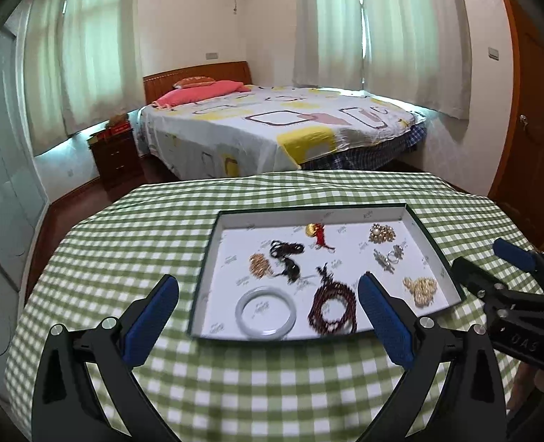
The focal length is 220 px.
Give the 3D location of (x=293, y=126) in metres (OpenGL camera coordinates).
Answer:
(0.067, 0.289, -0.625)

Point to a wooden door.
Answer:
[528,129]

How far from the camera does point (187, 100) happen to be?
1651mm

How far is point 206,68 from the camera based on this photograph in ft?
6.66

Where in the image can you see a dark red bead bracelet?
(334, 308)

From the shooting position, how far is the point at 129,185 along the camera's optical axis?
5.458 ft

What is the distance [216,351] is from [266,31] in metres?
2.89

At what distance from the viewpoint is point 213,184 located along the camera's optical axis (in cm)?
49.4

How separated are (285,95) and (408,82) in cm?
94.6

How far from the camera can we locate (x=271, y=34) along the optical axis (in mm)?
1834

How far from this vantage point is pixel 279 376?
0.18 m

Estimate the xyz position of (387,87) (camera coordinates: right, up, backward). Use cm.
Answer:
(89.4, 101.5, -127.5)

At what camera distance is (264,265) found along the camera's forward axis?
296mm

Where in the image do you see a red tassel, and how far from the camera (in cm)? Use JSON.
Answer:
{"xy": [318, 233], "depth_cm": 33.9}

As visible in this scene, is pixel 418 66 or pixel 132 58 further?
pixel 132 58

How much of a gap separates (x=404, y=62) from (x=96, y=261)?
1.92 metres

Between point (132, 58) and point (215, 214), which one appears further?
point (132, 58)

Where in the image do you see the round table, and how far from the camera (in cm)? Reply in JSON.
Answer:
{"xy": [127, 242], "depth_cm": 34.6}

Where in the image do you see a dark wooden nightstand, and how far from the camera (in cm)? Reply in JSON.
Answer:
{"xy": [115, 154], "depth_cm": 155.0}

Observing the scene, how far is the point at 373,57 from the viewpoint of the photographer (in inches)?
47.48

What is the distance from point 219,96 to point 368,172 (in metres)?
1.76

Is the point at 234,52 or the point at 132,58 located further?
the point at 234,52

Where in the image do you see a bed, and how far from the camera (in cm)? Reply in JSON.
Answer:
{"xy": [276, 129], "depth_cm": 60.8}
